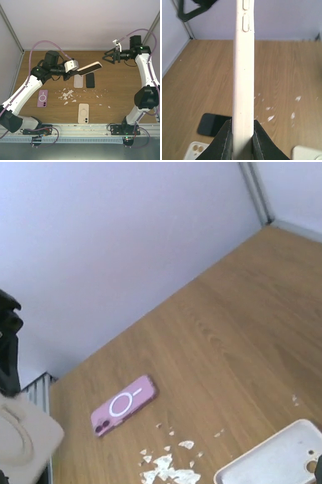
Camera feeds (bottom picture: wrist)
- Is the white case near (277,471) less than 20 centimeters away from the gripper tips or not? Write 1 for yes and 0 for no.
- 0
